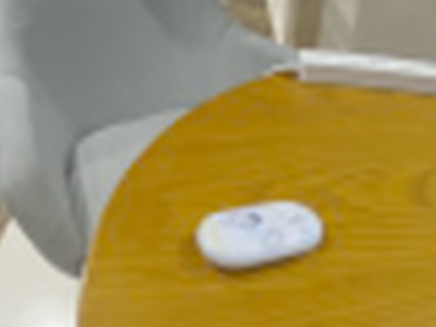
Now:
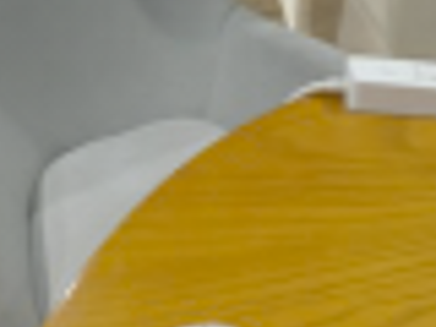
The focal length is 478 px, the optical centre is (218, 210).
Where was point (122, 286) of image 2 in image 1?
[169, 155]
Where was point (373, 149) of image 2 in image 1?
[311, 101]
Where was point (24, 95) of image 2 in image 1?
[65, 84]
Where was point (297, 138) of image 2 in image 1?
[266, 95]
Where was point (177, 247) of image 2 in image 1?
[198, 140]
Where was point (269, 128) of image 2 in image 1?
[250, 89]
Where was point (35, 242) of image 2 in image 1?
[75, 190]
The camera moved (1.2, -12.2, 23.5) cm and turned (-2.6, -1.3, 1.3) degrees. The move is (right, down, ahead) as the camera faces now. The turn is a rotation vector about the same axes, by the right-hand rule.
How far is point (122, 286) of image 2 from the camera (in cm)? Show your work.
Match in image 1: (169, 155)
Lens distortion: small
Corrected for the turn = (169, 155) rotated by (2.6, 1.3, -1.3) degrees = (178, 134)
Parallax in y = 134 - 286 = -152 px
Pixels from centre = 134 - 210 = -76 px
Depth = (focal length * move down - pixels from centre * move ahead) / parallax = (478 * (-12.2) - (-76) * 23.5) / (-152) = (-5831.6 - (-1786)) / (-152) = -4045.6 / (-152) = 26.6 cm
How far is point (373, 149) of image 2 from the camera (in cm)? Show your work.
Match in image 1: (311, 101)
Lens distortion: too large to triangulate
Depth by eye: about 34.2 cm
